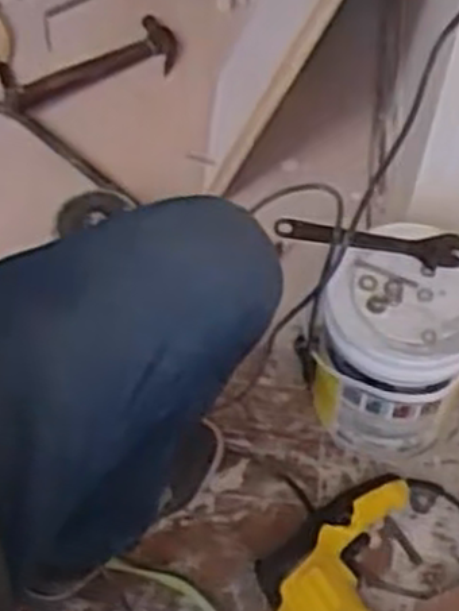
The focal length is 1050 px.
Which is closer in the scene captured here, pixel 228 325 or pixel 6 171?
pixel 228 325

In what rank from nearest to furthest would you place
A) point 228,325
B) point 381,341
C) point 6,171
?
point 228,325 → point 381,341 → point 6,171

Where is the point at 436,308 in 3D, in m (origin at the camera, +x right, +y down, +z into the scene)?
(0.201, 0.003, 1.016)

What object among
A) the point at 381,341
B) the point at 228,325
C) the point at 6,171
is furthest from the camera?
the point at 6,171

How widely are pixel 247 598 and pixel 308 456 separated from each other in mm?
176

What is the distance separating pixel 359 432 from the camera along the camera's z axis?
1.123 m

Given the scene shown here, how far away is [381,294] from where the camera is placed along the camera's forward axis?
1.026m

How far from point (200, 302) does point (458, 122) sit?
1.570ft

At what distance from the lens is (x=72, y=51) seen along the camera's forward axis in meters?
1.461

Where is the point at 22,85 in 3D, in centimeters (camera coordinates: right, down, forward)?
(-26.6, -28.1, 140.1)

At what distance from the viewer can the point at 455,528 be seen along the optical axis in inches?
43.36

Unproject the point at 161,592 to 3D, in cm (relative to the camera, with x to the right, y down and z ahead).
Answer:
(-7.0, 29.5, 105.9)

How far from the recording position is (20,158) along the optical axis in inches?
53.02

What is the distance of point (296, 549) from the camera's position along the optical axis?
1.064m

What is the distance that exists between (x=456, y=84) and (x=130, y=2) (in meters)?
0.618

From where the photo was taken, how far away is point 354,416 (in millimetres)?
1097

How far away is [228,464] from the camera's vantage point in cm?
114.9

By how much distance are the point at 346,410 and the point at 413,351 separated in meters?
0.136

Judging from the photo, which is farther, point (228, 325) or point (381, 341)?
point (381, 341)

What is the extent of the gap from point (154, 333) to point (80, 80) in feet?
2.693

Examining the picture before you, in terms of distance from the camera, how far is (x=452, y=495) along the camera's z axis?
111.7 cm

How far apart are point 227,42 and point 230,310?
822 mm
